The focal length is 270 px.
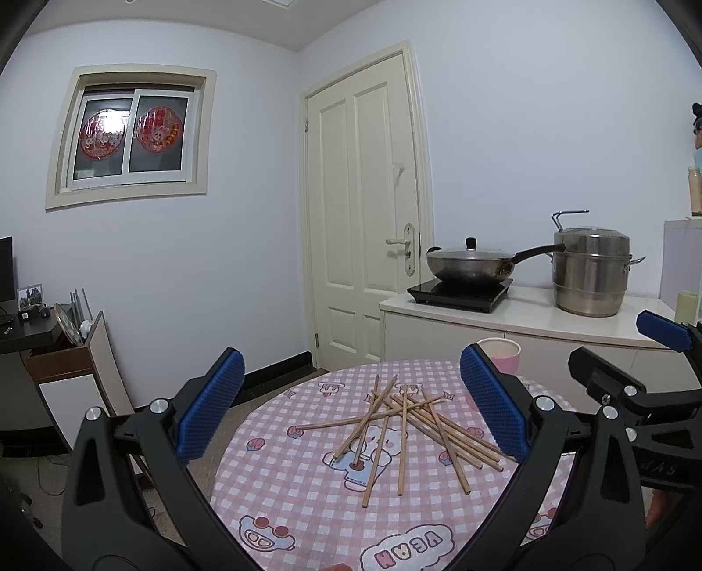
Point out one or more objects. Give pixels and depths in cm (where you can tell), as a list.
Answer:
- cup (505, 352)
- chopsticks (403, 426): 35.7 cm
- round table (281, 496): 22.8 cm

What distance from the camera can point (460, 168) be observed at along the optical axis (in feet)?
3.494

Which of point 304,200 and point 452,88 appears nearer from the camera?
point 452,88

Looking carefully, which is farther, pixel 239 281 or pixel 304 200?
pixel 304 200

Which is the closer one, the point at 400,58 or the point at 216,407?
the point at 216,407

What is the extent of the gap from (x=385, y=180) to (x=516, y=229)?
2.283ft

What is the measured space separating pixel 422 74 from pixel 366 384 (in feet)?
4.522

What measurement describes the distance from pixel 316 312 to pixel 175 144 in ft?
4.814

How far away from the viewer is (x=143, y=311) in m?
1.135

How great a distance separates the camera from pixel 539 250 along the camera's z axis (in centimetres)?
60.2

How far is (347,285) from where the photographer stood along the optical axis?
1.630 m

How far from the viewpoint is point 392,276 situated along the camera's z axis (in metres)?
1.389

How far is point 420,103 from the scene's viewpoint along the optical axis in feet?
3.672

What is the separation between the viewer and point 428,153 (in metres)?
1.152

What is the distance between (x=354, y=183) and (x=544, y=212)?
1006mm

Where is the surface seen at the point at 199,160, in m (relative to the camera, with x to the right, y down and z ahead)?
(-0.899, -0.646, 1.307)

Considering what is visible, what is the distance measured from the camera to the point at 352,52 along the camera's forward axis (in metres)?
1.336

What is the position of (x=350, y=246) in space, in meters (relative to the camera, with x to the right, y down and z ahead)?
(-0.018, -0.143, 1.568)
